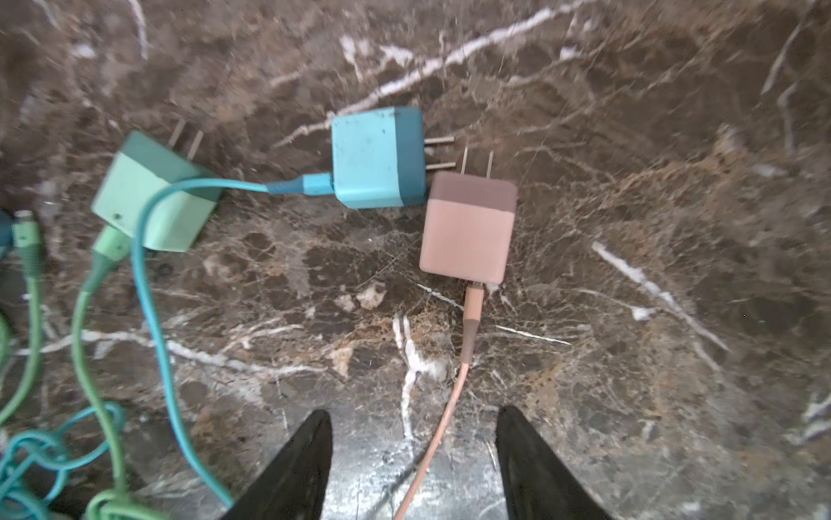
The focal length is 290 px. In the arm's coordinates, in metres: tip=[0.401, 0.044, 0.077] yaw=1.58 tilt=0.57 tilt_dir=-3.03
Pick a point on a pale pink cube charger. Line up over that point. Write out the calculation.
Pale pink cube charger: pixel (468, 230)
Where the gripper would land: (419, 369)
Error right in the image ≈ 0.024 m
Error up in the image ≈ 0.066 m
Image right, in the arm's axes = (cos(yaw), sin(yaw)) = (cos(1.58), sin(1.58)) = (-0.009, 1.000)
Image up, in the arm's axes = (-sin(yaw), cos(yaw)) = (-1.000, -0.009)
Move = error right × image right + error up × image up = 0.024 × (-0.009, 1.000) + 0.066 × (-1.000, -0.009) = (-0.066, 0.023) m
Goal = tip + move = (0.401, 0.044) + (-0.066, 0.023) = (0.335, 0.067) m
Length of the move = √((-0.066)² + 0.023²) = 0.070 m
Lined up before moving (within 0.02 m)? 0.070 ≥ 0.02, so no
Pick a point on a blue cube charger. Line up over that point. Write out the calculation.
Blue cube charger: pixel (378, 157)
Where the gripper would land: (419, 369)
Error right in the image ≈ -0.018 m
Error up in the image ≈ 0.099 m
Image right, in the arm's axes = (cos(yaw), sin(yaw)) = (cos(1.58), sin(1.58)) = (-0.009, 1.000)
Image up, in the arm's axes = (-sin(yaw), cos(yaw)) = (-1.000, -0.009)
Move = error right × image right + error up × image up = -0.018 × (-0.009, 1.000) + 0.099 × (-1.000, -0.009) = (-0.099, -0.019) m
Goal = tip + move = (0.401, 0.044) + (-0.099, -0.019) = (0.302, 0.025) m
Length of the move = √((-0.099)² + (-0.019)²) = 0.101 m
Lined up before moving (within 0.02 m)? 0.101 ≥ 0.02, so no
